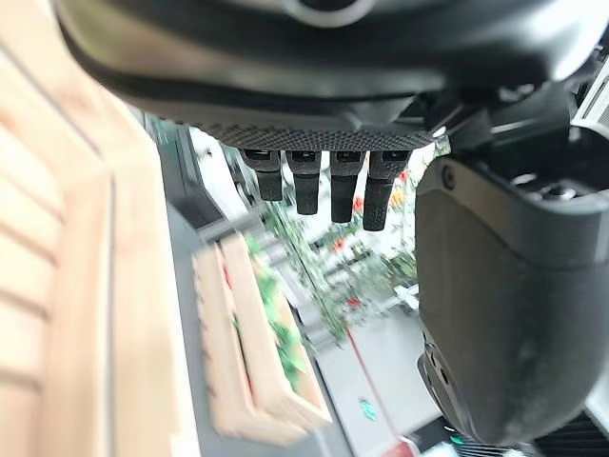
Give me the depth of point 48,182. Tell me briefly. Point 48,182 lies at roughly 358 millimeters from the camera.
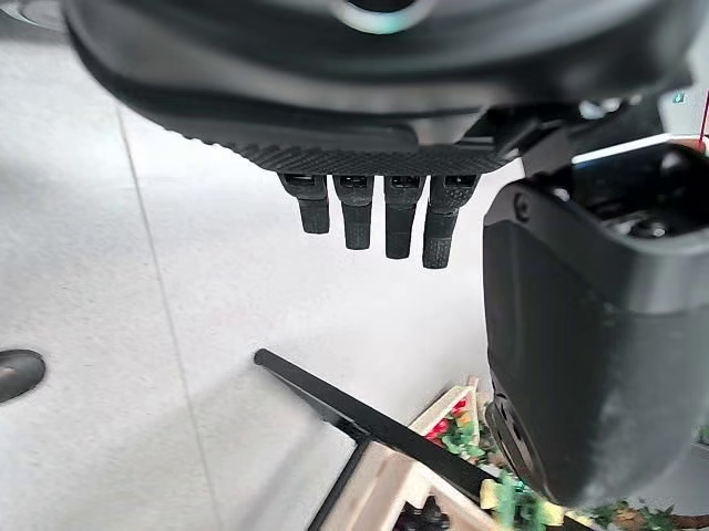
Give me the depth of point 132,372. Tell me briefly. Point 132,372 lies at roughly 498 millimeters from the camera.
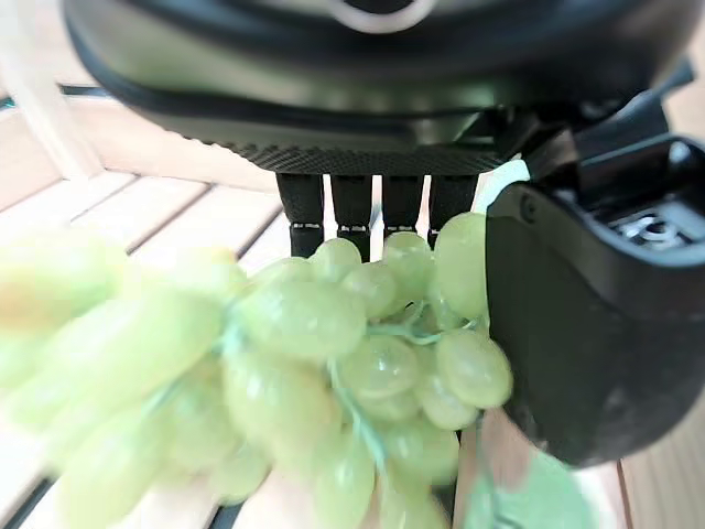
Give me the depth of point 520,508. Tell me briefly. Point 520,508 lies at roughly 84 millimeters from the camera.
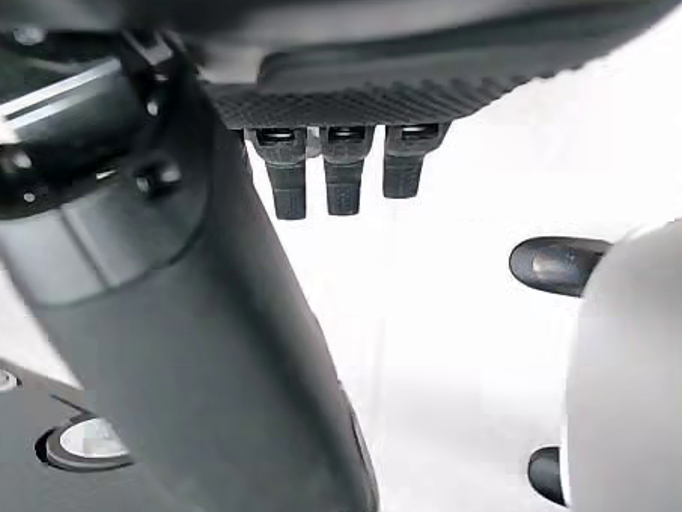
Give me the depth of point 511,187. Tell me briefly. Point 511,187 lies at roughly 566 millimeters from the camera.
